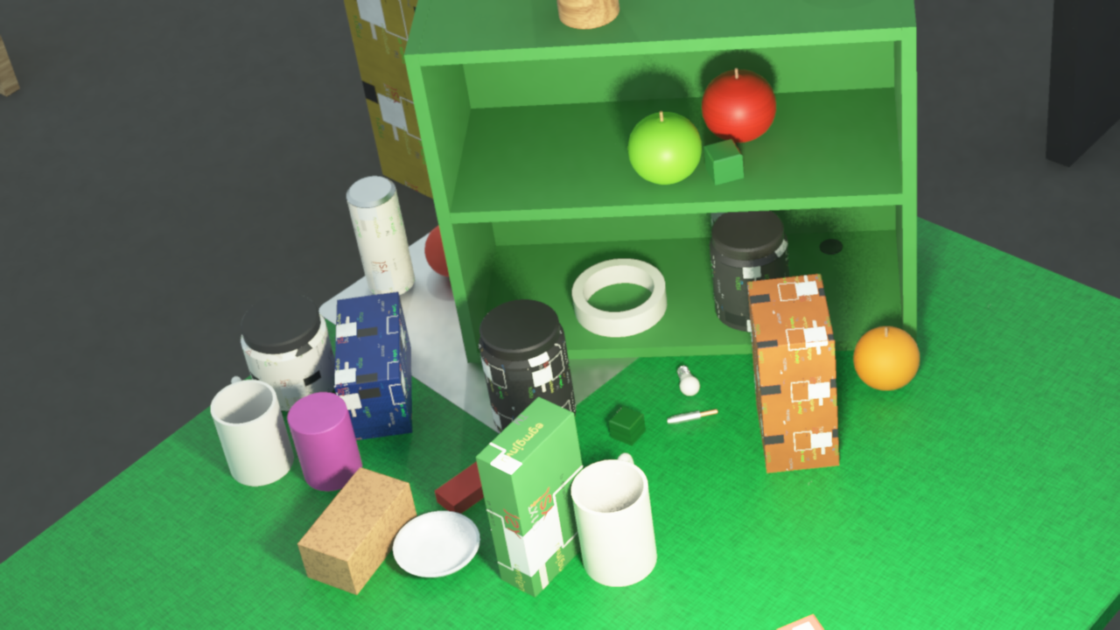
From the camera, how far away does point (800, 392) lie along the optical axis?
1.808m

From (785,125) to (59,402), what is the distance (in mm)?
1932

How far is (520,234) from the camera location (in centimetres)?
215.7

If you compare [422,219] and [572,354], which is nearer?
[572,354]

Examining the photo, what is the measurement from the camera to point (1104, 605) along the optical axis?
5.605 feet

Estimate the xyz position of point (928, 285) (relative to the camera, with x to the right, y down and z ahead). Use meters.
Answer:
(0.389, -0.031, 2.054)

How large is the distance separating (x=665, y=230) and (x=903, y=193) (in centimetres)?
35.4

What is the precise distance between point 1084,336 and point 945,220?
5.351 ft

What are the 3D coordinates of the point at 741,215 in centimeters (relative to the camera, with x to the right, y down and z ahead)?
(18.5, -10.1, 197.9)

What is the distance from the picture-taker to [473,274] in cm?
203.2

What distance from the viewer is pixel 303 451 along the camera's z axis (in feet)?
6.235

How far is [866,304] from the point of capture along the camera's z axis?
2.023 metres

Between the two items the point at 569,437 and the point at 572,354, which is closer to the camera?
the point at 569,437

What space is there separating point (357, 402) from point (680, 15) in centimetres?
50.3

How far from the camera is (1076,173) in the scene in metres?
3.632

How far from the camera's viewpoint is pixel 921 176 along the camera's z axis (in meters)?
3.682

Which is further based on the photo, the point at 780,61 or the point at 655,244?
the point at 655,244
